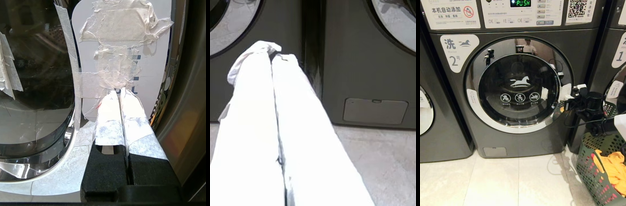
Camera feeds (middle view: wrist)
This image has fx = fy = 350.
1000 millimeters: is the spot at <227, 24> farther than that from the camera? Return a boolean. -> false
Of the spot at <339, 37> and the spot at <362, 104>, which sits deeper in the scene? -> the spot at <362, 104>
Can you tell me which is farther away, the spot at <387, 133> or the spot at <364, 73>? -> the spot at <387, 133>
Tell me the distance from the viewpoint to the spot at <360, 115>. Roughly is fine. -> 1080 millimeters
